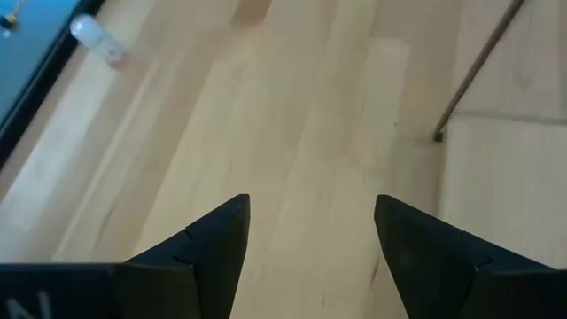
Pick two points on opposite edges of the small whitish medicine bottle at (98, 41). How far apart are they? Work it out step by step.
True span ≈ 3.3 cm
Edge pixels: (90, 50), (107, 32)
Apparent span = √((107 − 90)² + (50 − 32)²) = 25 px
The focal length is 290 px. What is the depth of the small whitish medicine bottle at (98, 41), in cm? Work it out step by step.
Distance = focal length × true span / apparent span = 290 × 3.3 / 25 = 38.3 cm
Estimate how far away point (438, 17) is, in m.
0.331
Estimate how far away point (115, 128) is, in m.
0.366
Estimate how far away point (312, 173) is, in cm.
29.4
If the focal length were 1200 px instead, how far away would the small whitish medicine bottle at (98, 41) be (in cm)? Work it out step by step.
Distance = focal length × true span / apparent span = 1200 × 3.3 / 25 = 158.4 cm
